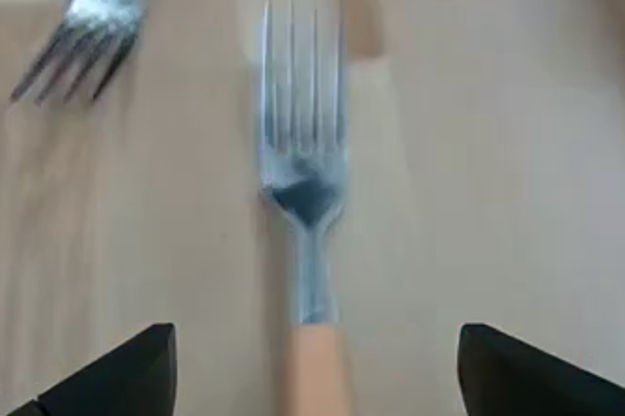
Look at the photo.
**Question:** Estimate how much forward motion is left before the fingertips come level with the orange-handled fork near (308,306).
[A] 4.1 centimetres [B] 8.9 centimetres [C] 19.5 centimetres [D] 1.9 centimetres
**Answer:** [A] 4.1 centimetres

